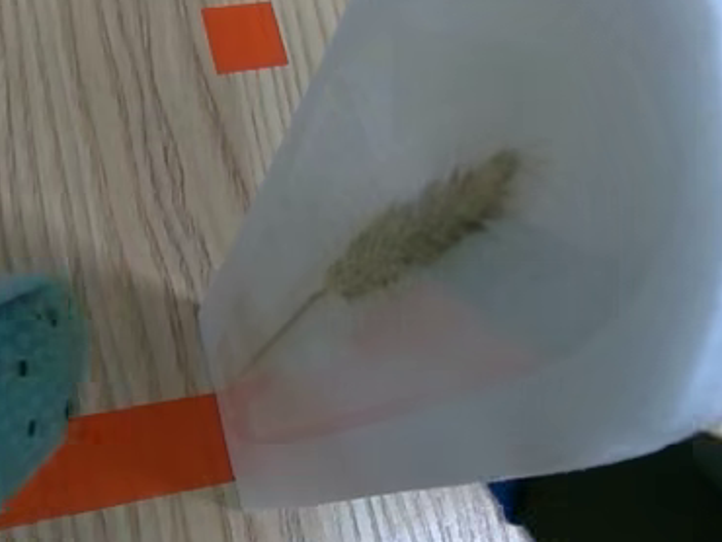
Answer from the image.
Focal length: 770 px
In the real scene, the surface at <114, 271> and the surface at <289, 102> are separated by 2.6 in, point to point.
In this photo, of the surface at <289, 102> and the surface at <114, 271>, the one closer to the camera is the surface at <114, 271>.
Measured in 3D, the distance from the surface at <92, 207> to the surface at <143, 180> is 0.5 in.
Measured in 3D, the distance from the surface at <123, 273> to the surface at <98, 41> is 2.5 in.
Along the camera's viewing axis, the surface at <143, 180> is 7.2 in out.
